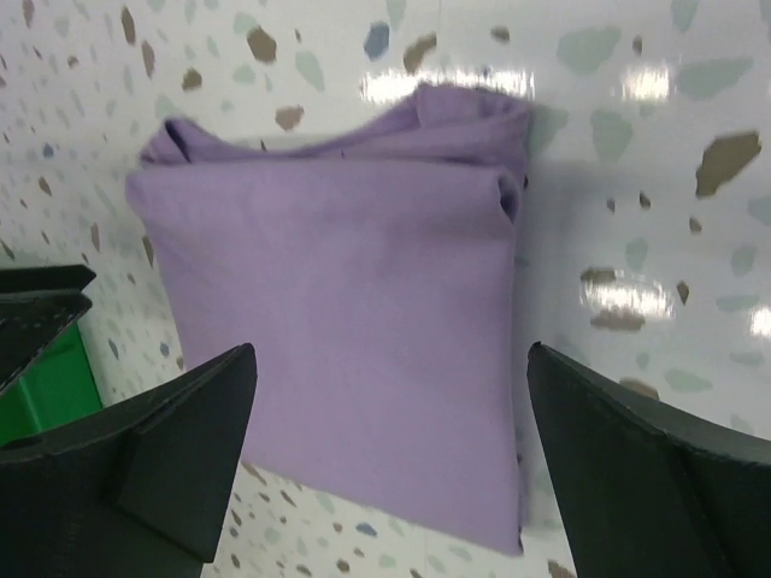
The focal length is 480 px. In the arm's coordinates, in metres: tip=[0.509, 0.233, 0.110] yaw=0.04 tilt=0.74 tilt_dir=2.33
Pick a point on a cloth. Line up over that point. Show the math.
Cloth: pixel (352, 253)
Spot straight below the gripper: (472, 292)
Offset right in the picture ≈ -0.063 m
Offset up in the picture ≈ 0.010 m
Picture right, in the arm's axes = (cos(yaw), sin(yaw)) = (cos(0.04), sin(0.04)) = (0.999, 0.040)
Picture up, in the arm's axes = (-sin(yaw), cos(yaw)) = (-0.040, 0.999)
Move = offset right × picture right + offset up × picture up = -0.063 × (0.999, 0.040) + 0.010 × (-0.040, 0.999) = (-0.063, 0.007) m
Target = tip + move = (0.509, 0.233) + (-0.063, 0.007) = (0.446, 0.240) m
Length of the move = √((-0.063)² + 0.007²) = 0.063 m
Lined up before the move (within 0.02 m)? 0.063 ≥ 0.02, so no
